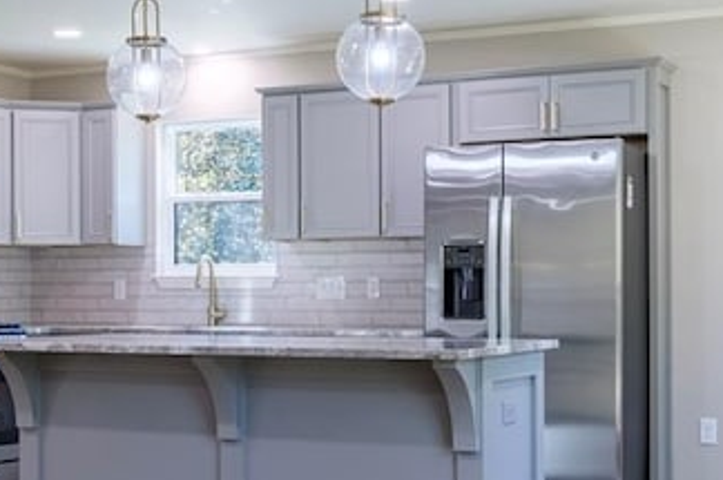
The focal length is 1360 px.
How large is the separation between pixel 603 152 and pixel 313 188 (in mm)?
1636

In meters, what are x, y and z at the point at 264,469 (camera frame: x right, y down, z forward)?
(-0.34, 0.81, 4.76)

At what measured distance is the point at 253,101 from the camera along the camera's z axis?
777 centimetres

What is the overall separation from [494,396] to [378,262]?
2.85 metres

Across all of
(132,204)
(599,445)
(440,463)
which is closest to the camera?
(440,463)

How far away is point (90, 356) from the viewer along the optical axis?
504 cm

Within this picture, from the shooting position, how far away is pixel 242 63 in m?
7.79

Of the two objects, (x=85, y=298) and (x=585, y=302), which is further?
(x=85, y=298)

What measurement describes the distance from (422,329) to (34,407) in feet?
7.77

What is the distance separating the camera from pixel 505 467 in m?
4.63

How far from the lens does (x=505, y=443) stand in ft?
15.2

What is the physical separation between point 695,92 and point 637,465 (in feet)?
6.02

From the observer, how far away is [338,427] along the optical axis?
15.2 feet

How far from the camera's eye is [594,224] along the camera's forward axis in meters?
6.28

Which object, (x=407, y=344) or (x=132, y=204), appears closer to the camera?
(x=407, y=344)

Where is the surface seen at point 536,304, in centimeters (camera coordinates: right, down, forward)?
(81, 30, 639)

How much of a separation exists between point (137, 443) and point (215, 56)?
3.41m

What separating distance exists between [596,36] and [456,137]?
0.89 metres

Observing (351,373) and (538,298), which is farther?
(538,298)

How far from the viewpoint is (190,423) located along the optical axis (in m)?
4.87

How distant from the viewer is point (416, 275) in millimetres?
7254

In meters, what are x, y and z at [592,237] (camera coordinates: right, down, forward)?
(1.05, -0.01, 6.29)

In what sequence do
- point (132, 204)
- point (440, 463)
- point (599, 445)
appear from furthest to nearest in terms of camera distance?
point (132, 204)
point (599, 445)
point (440, 463)
